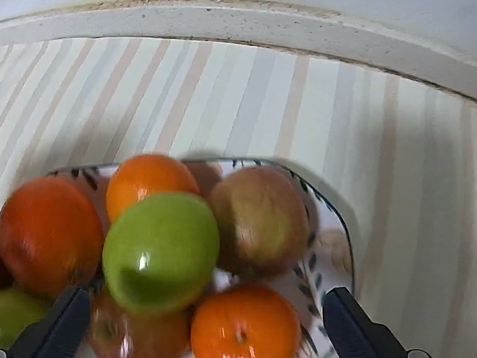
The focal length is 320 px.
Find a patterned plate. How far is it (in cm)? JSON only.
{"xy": [325, 268], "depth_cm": 19.0}
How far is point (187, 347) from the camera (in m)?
0.174
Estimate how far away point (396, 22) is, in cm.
20.2
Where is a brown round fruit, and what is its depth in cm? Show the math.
Pixel: (258, 207)
Endpoints: (251, 167), (268, 274)
Span in the image = √((268 - 251)² + (274 - 167)²) = 108 px
Real span ≈ 5.9 cm
Distance from the camera = focal length · real span / span in the image = 320 · 5.9 / 108 = 17.5 cm
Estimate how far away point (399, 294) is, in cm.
19.0
